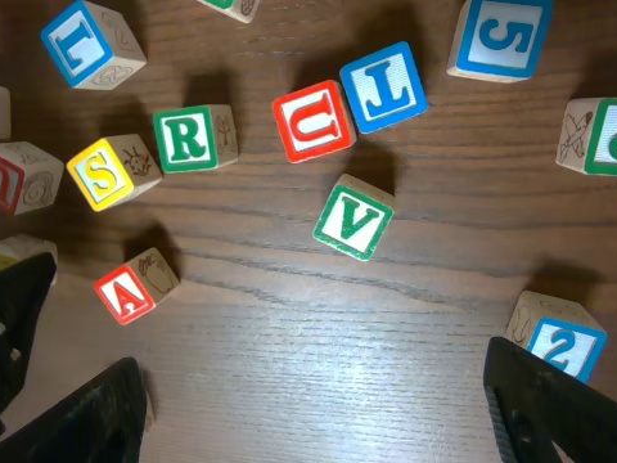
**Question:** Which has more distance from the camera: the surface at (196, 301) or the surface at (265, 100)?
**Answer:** the surface at (196, 301)

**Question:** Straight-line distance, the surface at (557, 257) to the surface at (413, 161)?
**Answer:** around 0.088m

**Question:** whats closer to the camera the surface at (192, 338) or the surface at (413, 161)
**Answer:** the surface at (413, 161)

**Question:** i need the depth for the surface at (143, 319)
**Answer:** around 0.271m

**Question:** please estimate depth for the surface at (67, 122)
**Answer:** around 0.242m

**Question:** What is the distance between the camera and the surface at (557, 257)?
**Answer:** around 0.212m

